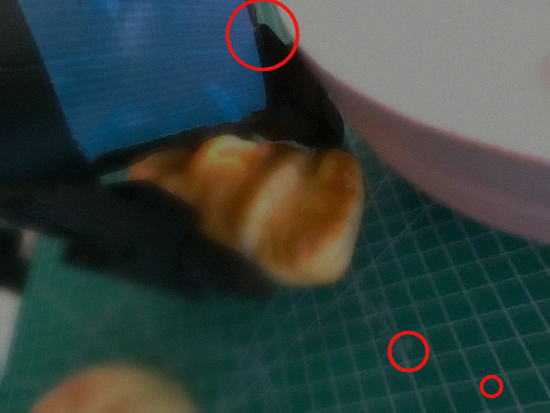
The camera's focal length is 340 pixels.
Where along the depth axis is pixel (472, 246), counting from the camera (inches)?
around 5.3 inches
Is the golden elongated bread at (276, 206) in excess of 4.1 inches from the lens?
yep
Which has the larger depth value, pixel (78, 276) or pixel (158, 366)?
pixel (78, 276)
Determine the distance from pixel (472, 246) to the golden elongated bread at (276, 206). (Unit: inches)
around 3.2 inches
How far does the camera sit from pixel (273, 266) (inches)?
around 5.1 inches
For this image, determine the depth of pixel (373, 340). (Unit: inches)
around 5.2 inches
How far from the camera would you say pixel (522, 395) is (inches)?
around 4.3 inches
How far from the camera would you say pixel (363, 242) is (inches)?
around 6.0 inches
